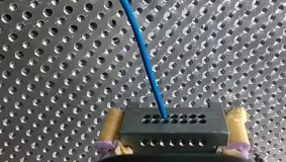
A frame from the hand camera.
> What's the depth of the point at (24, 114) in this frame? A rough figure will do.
0.37m
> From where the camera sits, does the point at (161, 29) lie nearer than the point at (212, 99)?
Yes
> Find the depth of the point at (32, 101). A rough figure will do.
0.36m
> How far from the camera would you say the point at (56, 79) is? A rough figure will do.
0.35m
